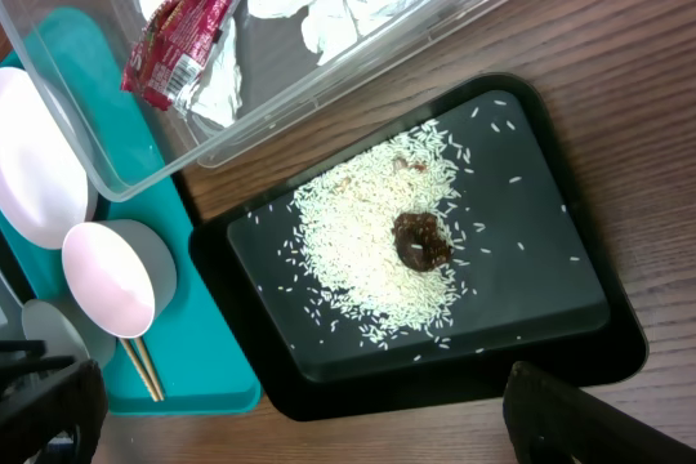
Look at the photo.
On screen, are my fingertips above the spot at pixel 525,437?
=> yes
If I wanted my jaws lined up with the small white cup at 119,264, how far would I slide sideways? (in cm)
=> 18.5 centimeters to the left
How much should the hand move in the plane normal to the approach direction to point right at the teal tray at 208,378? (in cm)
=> 10.4 centimeters to the left, then 26.2 centimeters down
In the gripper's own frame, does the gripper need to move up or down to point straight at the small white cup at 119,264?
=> down
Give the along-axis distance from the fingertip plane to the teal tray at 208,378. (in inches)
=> around 10.7 inches
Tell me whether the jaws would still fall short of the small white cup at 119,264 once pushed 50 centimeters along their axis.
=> no
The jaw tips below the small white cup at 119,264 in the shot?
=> yes
